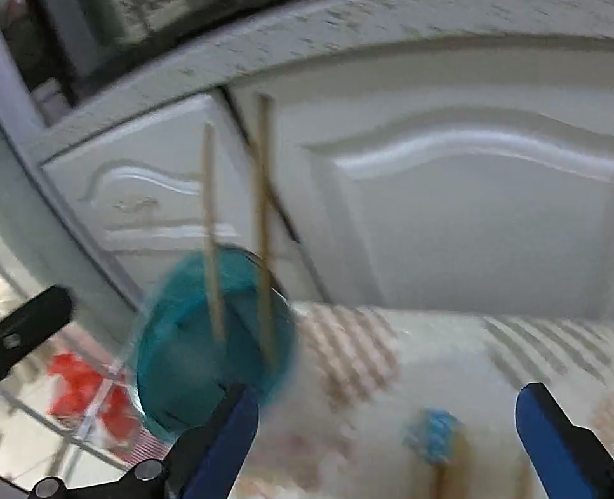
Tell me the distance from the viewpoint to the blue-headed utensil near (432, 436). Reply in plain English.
From the viewpoint of this photo, the blue-headed utensil near (432, 436) is 244 millimeters away.
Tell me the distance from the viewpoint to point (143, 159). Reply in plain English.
From the viewpoint of this photo, point (143, 159) is 450 millimeters away.
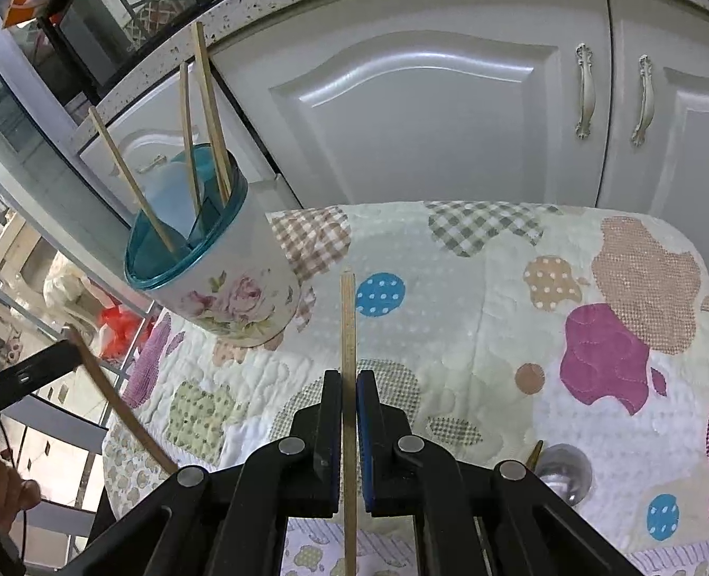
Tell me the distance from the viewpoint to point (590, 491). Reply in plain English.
From the viewpoint of this photo, point (590, 491) is 127 millimeters away.
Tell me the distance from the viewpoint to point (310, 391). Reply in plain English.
From the viewpoint of this photo, point (310, 391) is 233 millimeters away.
